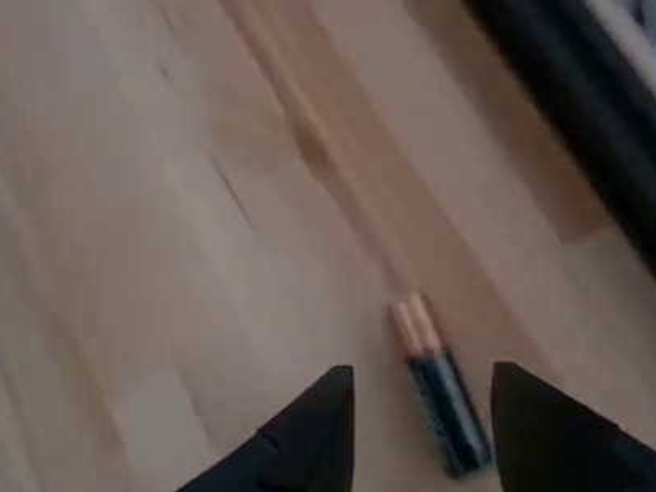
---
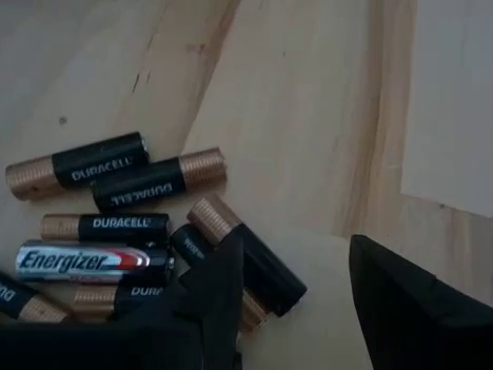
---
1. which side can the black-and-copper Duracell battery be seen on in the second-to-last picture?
right
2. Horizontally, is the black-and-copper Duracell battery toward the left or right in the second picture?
left
